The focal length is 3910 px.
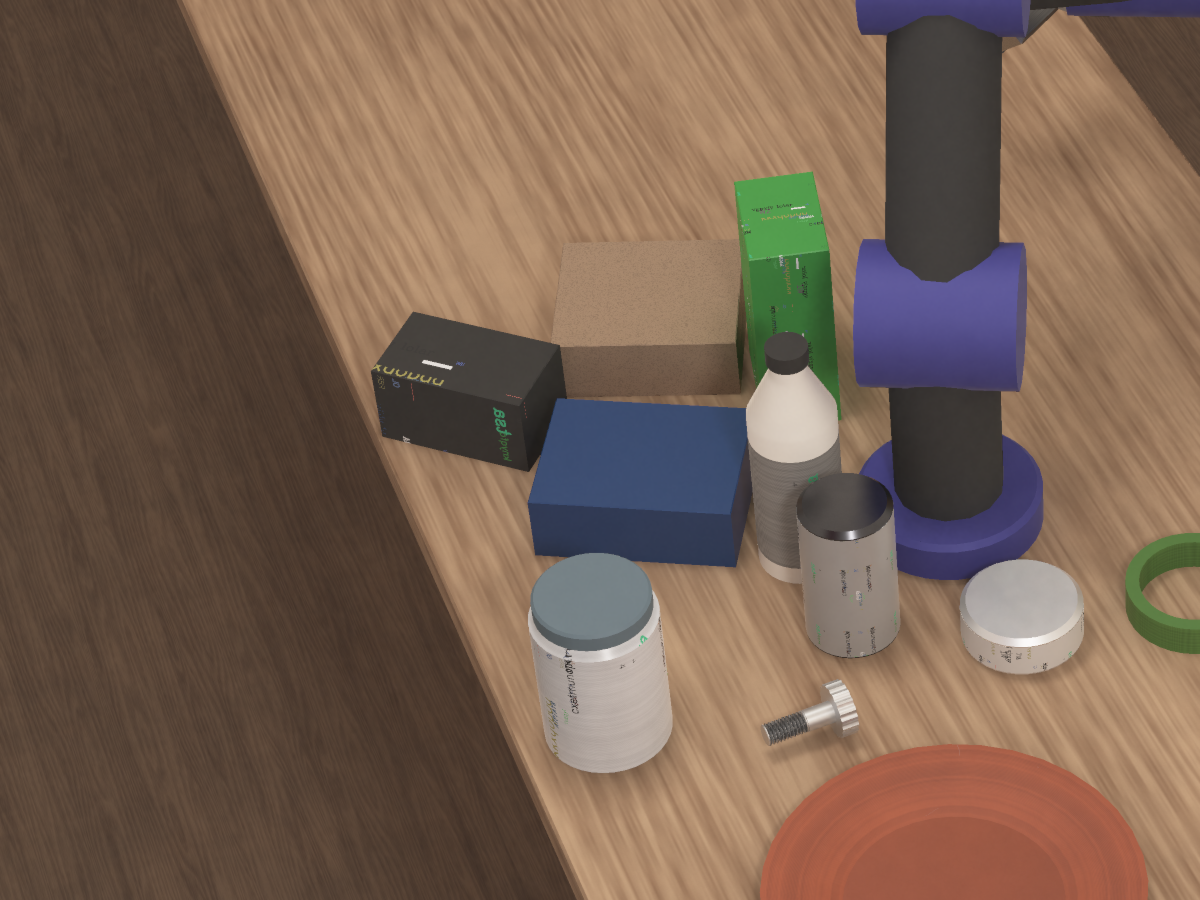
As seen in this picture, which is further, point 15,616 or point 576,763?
point 15,616

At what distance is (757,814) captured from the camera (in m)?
2.615

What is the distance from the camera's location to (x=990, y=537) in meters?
2.739

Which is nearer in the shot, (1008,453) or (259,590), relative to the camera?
(1008,453)

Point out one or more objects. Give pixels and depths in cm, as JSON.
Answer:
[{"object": "bottle", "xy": [788, 448], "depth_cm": 268.4}, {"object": "box", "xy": [651, 318], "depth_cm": 291.9}]

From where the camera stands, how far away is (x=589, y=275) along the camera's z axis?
296.2 cm

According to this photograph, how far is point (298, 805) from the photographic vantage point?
3.545m

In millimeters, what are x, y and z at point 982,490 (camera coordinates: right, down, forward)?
(268, 28, 2744)

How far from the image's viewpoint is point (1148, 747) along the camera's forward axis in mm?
2626

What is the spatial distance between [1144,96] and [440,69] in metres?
1.174

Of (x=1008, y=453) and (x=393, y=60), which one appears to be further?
(x=393, y=60)

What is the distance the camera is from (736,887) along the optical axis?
2570 mm

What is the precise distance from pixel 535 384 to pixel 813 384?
264 millimetres

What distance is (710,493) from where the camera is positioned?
9.089 feet

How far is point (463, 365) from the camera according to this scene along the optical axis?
2.876 m

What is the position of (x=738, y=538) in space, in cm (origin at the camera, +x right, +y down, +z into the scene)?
(9.9, 6.3, 279.3)

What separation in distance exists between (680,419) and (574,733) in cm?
30.3

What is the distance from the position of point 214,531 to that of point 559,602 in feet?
4.201
